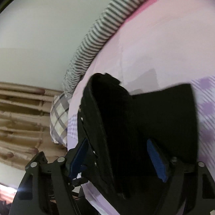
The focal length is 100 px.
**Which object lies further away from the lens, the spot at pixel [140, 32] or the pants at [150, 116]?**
The spot at pixel [140, 32].

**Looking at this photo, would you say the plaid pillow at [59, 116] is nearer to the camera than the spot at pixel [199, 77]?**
No.

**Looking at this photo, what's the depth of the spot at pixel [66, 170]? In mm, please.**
65 mm.

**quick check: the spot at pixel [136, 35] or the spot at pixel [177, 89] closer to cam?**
The spot at pixel [177, 89].

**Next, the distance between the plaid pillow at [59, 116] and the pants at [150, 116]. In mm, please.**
874 mm.

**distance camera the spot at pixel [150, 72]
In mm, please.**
135 mm.

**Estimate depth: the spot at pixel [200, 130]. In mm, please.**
63 mm.

